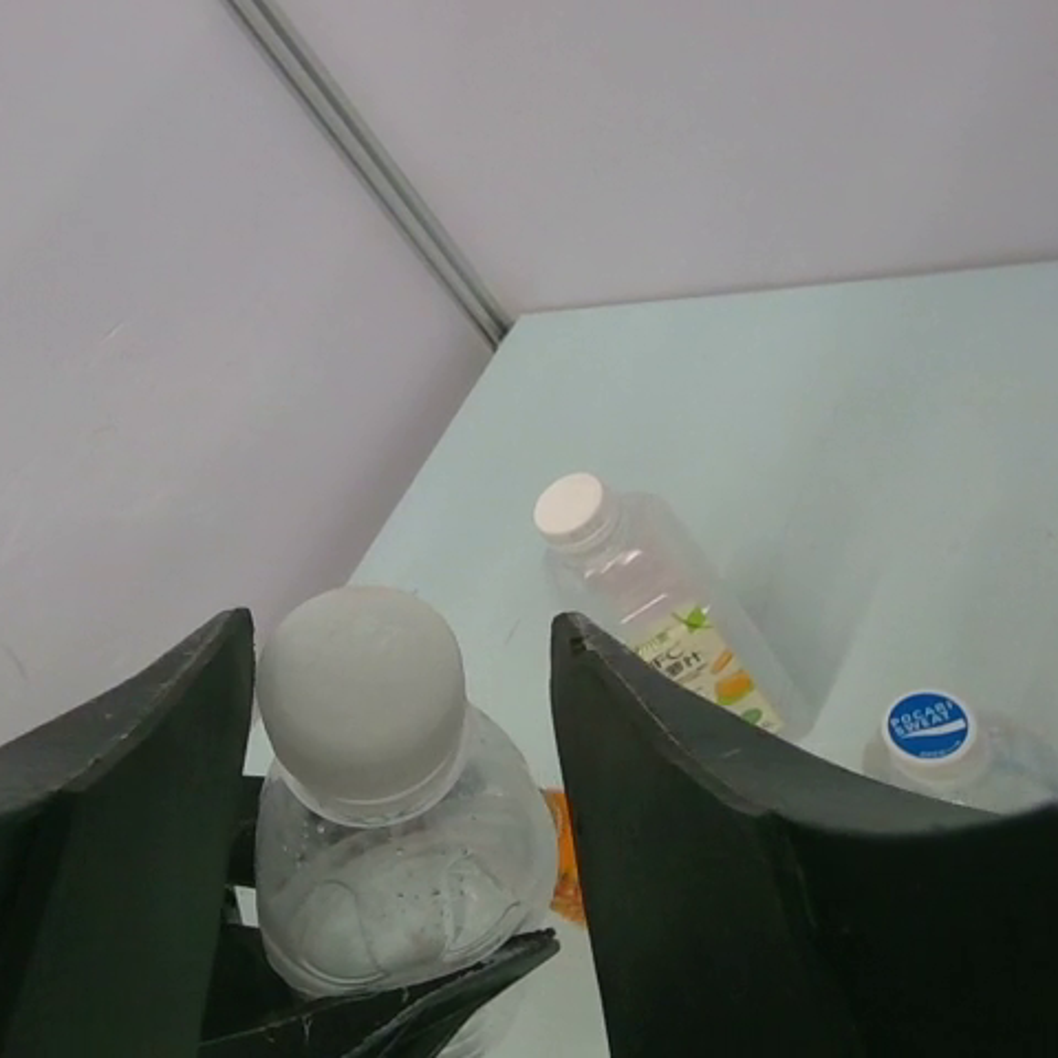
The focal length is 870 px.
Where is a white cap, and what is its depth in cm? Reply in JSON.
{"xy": [360, 682], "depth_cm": 13.7}
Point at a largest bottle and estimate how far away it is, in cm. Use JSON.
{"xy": [408, 854], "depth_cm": 19.9}
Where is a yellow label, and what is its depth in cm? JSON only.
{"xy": [688, 651], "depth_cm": 44.8}
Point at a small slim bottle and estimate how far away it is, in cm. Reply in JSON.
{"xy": [629, 567], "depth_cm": 42.9}
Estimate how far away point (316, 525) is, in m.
0.95
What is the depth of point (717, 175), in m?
0.71
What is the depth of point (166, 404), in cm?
83.0
